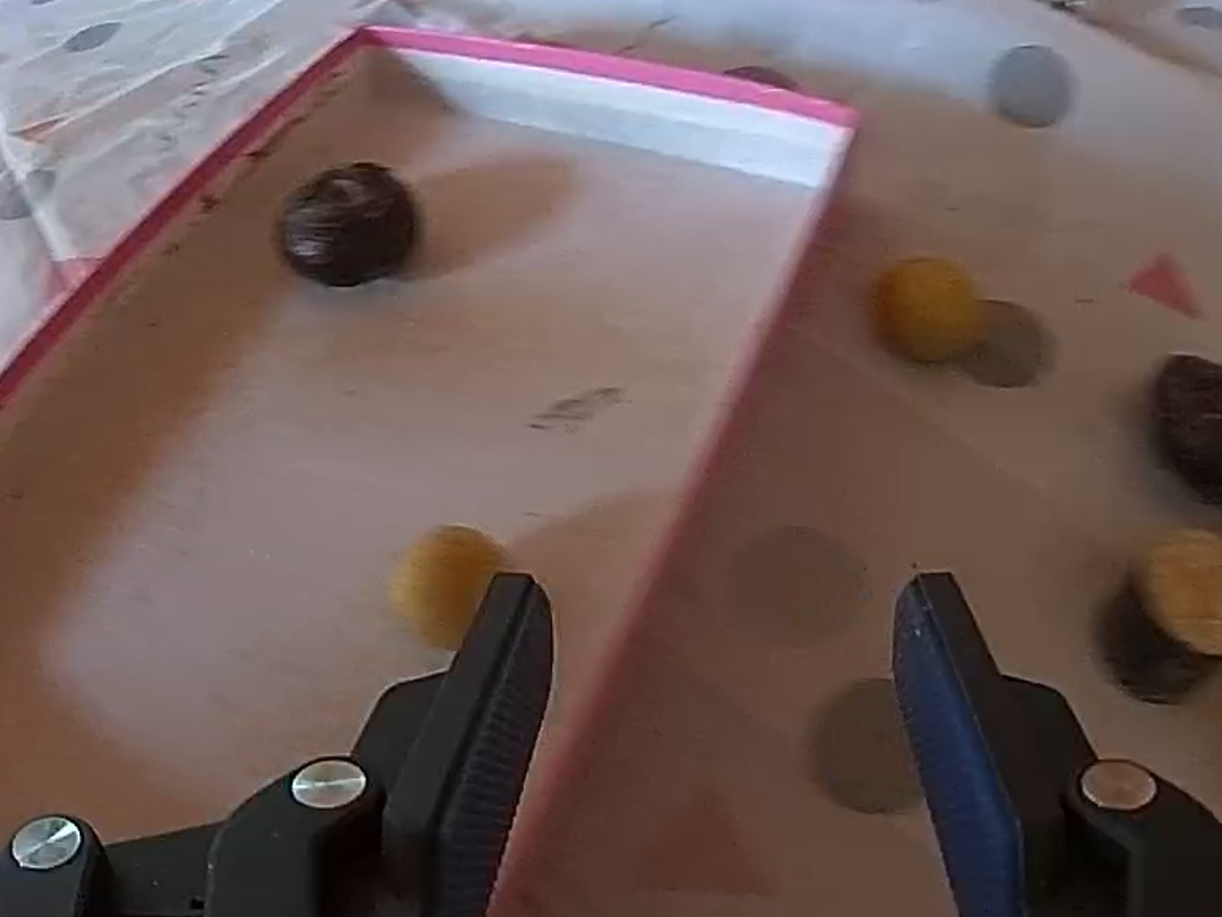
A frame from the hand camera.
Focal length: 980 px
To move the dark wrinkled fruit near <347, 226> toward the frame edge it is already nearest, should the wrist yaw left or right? right
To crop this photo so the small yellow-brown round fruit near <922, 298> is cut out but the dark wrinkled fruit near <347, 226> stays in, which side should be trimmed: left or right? right
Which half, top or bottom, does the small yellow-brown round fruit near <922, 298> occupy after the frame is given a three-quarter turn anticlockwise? bottom
